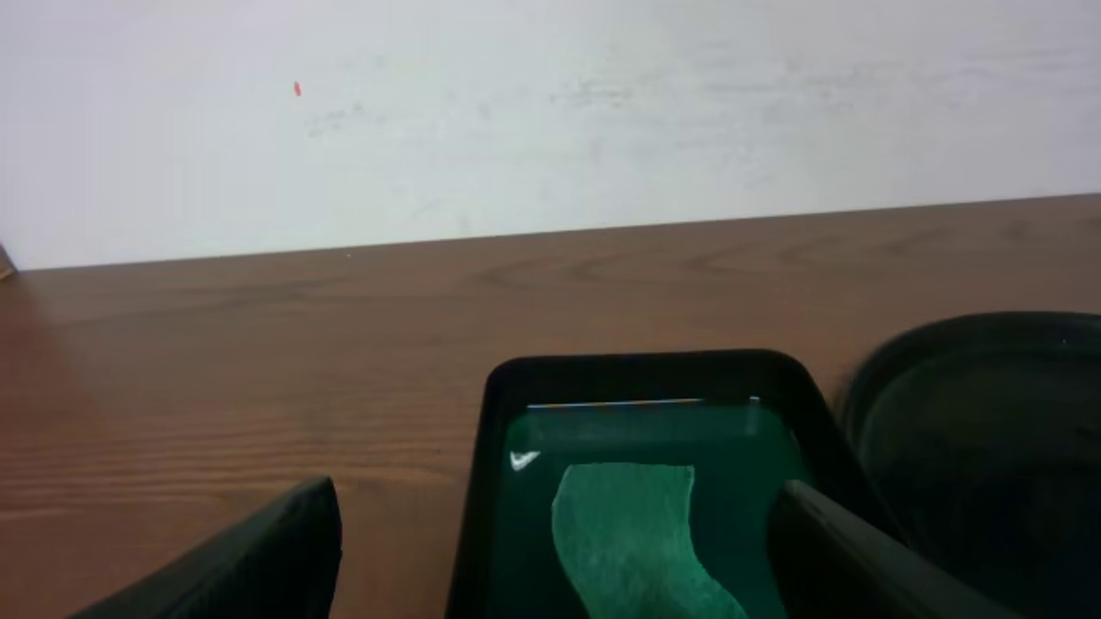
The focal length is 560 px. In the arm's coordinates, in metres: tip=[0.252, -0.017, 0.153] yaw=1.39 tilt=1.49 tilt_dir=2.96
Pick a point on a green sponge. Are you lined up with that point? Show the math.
Green sponge: at (628, 533)
Going straight down, the gripper lands: below the picture
Error right in the picture ≈ 0.028 m
Error up in the picture ≈ 0.099 m
Picture right, in the arm's axes = (cos(yaw), sin(yaw)) = (cos(1.39), sin(1.39)) = (0.180, 0.984)
Picture up, in the arm's axes = (-sin(yaw), cos(yaw)) = (-0.984, 0.180)
Move = error right × picture right + error up × picture up = 0.028 × (0.180, 0.984) + 0.099 × (-0.984, 0.180) = (-0.092, 0.045) m
Target = tip + move = (0.252, -0.017) + (-0.092, 0.045) = (0.160, 0.028) m
Length of the move = √((-0.092)² + 0.045²) = 0.102 m
Lined up (within 0.02 m)? 0.102 ≥ 0.02, so no
